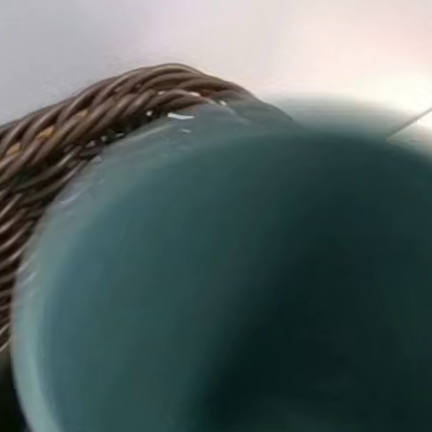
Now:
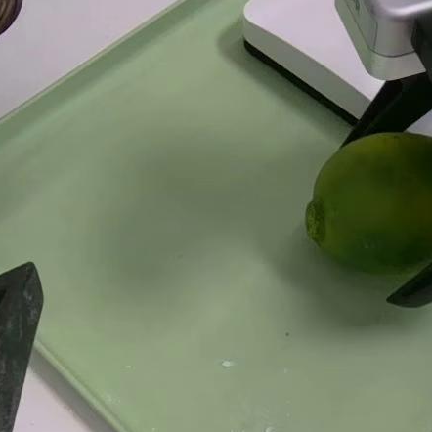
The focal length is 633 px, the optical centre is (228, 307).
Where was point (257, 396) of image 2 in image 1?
out of view
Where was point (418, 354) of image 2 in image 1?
out of view
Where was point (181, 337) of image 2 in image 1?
out of view
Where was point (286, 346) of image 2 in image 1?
out of view
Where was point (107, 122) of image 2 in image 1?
out of view
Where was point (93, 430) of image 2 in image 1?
out of view
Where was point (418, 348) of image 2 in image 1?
out of view
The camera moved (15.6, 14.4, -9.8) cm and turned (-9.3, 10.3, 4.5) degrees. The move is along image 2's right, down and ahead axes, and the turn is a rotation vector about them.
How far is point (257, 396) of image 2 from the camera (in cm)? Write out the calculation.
Match in image 1: out of view, so can't triangulate
Depth: about 28.4 cm
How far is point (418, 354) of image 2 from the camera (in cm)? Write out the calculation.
Match in image 1: out of view, so can't triangulate
Depth: about 29.8 cm
